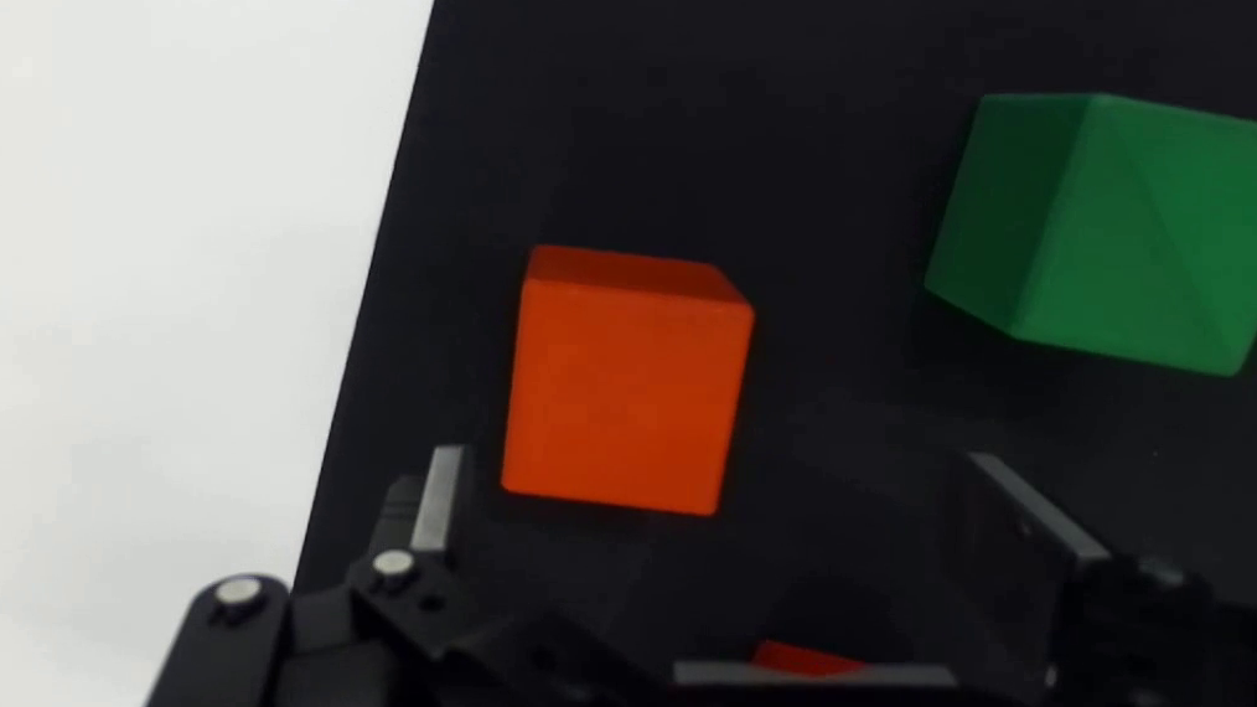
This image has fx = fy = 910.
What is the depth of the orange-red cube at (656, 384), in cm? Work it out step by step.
Actual size ≈ 4.9 cm
Endpoints: (512, 367), (740, 394)
Size in the image = √((740 − 512)² + (394 − 367)²) = 230 px
Depth = focal length × actual size ÷ size in the image = 910 × 4.9 ÷ 230 = 19.4 cm
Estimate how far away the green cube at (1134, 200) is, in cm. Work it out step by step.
Actual size ≈ 5.0 cm
Endpoints: (1106, 355), (1153, 103)
Size in the image = √((1153 − 1106)² + (355 − 103)²) = 256 px
Depth = focal length × actual size ÷ size in the image = 910 × 5.0 ÷ 256 = 17.8 cm
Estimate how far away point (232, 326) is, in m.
0.262
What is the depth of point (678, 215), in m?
0.242
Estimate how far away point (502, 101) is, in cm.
23.5
